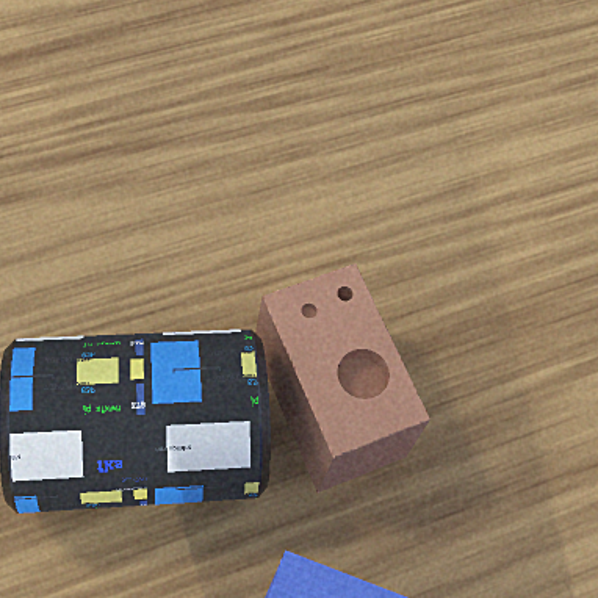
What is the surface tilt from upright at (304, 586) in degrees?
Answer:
90
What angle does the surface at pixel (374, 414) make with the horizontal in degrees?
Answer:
0
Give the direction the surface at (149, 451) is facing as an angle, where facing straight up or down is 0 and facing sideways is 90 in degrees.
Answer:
39
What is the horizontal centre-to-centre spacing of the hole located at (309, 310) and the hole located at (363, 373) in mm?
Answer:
37
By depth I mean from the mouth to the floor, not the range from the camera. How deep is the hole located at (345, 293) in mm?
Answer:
11
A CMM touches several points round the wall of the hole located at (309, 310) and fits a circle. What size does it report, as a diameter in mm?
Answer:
7
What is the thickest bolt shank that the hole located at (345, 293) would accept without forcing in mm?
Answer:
7
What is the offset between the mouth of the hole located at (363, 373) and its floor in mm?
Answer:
11
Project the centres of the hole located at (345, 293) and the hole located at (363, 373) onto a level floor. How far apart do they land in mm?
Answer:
38
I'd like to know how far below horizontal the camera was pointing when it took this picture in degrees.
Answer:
66
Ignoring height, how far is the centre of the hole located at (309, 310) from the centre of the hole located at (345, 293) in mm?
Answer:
19
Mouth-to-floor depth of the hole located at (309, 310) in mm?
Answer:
4
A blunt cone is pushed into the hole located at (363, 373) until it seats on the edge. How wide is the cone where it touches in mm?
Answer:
23
